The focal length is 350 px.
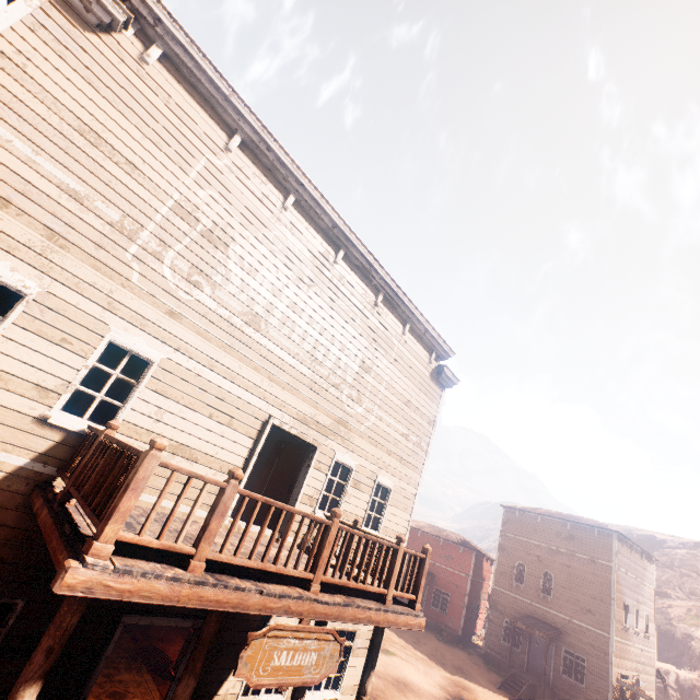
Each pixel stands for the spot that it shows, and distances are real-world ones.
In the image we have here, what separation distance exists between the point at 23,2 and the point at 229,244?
4449 mm

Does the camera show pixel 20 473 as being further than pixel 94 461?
Yes

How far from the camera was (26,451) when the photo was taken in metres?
5.16

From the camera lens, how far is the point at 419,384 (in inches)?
498

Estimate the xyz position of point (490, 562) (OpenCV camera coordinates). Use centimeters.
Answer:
(1379, 2087, 3434)

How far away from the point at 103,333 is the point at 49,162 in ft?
9.03

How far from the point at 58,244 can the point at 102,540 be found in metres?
4.77

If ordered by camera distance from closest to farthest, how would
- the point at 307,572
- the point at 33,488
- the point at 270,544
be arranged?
the point at 270,544 < the point at 307,572 < the point at 33,488

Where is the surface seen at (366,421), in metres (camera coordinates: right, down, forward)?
(0.51, 2.15, 10.52)

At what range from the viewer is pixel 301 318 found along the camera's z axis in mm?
8945

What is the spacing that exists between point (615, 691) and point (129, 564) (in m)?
30.7

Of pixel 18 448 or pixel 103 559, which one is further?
pixel 18 448

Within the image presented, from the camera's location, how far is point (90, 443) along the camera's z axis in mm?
5062

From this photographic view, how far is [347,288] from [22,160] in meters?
6.98

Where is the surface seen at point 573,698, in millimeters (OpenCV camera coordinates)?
(13630, 21228, 21328)

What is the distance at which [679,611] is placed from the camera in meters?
40.2

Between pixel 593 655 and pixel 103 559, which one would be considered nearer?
pixel 103 559

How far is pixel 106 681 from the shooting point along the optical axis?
7785 millimetres

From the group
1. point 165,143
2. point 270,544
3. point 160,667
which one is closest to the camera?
point 270,544

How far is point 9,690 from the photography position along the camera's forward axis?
4902 mm

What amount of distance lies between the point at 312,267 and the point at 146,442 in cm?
555

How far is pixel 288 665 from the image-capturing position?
173 inches

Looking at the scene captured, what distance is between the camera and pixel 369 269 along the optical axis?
418 inches
